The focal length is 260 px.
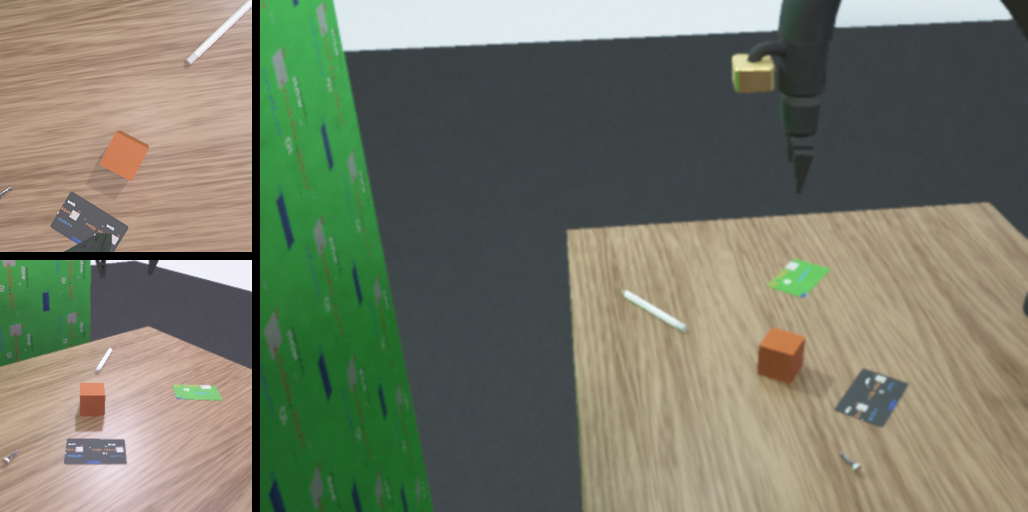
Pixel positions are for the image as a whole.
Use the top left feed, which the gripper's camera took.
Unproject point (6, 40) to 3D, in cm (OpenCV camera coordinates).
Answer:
(-14.9, -10.7, 33.7)

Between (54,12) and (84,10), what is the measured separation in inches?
1.47

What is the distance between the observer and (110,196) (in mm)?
331

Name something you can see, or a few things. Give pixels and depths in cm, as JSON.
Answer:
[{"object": "card", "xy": [86, 221], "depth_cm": 33.4}, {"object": "pencil", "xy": [220, 31], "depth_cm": 30.5}, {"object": "block", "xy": [124, 155], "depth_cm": 28.7}]

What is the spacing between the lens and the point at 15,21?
13.18 inches

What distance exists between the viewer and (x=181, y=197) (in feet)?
1.060

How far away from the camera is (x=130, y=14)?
0.321 meters

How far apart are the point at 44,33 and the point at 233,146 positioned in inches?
10.62

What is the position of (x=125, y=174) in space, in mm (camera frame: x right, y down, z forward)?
(0, 53, 288)

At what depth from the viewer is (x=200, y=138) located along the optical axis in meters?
0.319

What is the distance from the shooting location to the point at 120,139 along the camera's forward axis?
287mm

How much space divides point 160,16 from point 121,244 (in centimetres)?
28.5

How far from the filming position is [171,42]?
31.8cm

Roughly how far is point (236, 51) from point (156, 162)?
166mm

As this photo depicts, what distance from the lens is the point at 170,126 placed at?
0.322 meters
